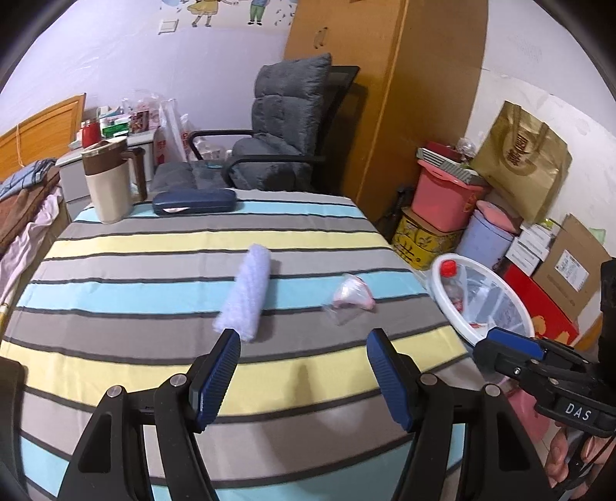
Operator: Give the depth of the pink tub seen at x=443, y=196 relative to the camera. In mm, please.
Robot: 674 mm
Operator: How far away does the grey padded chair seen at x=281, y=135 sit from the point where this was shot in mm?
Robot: 602 mm
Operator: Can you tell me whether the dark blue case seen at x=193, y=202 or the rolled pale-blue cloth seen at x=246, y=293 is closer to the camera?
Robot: The rolled pale-blue cloth
